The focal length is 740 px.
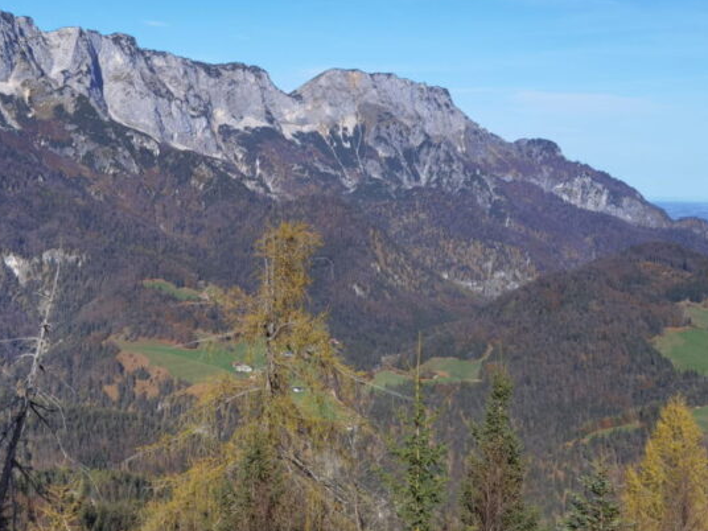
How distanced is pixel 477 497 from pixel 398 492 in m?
11.1

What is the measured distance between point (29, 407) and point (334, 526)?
23.6ft

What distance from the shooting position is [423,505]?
17032 millimetres

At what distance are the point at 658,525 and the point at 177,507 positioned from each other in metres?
24.1

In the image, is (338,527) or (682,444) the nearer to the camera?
(338,527)

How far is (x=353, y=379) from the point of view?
1667 centimetres

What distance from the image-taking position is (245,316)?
16697 millimetres

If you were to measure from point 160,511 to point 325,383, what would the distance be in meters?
4.48

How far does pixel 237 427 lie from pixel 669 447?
37532 mm

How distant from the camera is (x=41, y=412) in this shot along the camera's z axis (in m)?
16.9

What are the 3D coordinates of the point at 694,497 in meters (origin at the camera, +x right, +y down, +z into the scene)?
(17.45, 11.98, 43.22)

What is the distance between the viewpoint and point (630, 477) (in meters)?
49.8

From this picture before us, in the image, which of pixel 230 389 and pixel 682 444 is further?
pixel 682 444

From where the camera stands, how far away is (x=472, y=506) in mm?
27634

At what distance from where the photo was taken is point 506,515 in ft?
86.8

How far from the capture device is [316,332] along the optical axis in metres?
16.7

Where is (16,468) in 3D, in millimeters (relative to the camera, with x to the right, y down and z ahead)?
(-7842, 4707, 16691)

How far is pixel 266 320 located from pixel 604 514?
82.0 ft

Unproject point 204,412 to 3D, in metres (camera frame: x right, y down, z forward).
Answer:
(-3.34, 3.21, 16.22)

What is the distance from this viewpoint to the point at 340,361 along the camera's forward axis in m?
16.7
